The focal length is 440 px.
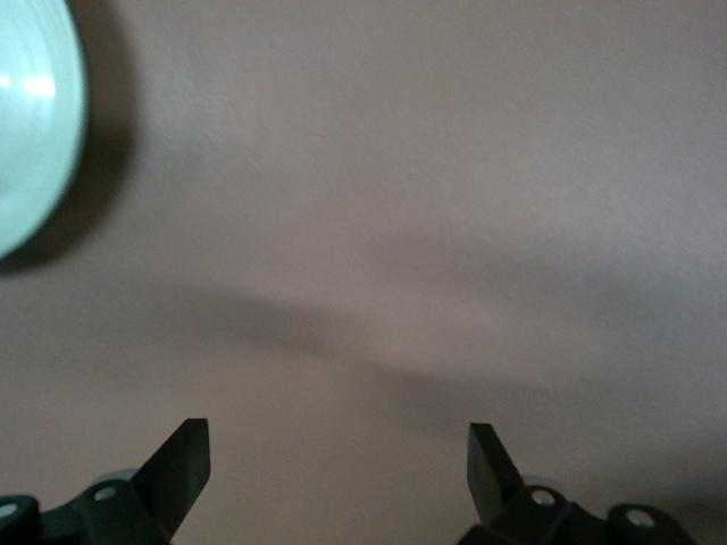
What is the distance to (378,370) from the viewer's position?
0.255 metres

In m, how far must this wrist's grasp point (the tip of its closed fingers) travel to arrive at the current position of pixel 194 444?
0.052

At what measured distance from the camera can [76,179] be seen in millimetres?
234

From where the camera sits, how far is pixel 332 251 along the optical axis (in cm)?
24.1

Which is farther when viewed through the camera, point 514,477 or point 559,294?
point 559,294

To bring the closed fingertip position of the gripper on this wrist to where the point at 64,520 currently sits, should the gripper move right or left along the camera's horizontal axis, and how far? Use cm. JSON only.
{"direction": "left", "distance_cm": 6.0}

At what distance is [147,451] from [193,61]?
226 mm

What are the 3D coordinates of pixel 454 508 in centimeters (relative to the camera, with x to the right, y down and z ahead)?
(5.5, 14.5, 27.4)

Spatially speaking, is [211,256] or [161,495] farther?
[211,256]

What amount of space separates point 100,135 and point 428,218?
0.179 m

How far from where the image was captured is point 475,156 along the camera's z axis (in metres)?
0.231

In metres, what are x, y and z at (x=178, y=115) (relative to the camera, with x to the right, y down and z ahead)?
(-0.098, -0.084, 0.228)

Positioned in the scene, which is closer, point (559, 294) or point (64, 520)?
point (64, 520)

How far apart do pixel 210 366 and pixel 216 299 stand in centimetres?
4.1

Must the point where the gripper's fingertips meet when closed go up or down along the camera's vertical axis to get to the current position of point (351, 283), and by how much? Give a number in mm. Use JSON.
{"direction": "up", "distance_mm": 59}

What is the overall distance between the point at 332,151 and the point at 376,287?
77 millimetres

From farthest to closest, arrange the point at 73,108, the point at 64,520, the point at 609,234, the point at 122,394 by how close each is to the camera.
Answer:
the point at 122,394
the point at 609,234
the point at 73,108
the point at 64,520

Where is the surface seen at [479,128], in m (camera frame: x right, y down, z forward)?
(0.059, -0.077, 0.228)

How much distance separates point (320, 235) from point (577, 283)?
145mm

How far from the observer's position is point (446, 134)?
22.9 cm

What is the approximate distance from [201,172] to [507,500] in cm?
20.7

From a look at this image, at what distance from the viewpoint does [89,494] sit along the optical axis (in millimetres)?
103

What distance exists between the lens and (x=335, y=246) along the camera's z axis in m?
0.241

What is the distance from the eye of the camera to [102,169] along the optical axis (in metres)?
0.233

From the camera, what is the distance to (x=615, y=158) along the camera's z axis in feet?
0.755

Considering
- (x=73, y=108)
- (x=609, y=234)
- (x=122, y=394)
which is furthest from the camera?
(x=122, y=394)

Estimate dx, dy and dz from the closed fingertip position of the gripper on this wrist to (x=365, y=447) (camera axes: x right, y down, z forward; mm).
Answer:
(9, 41, 101)
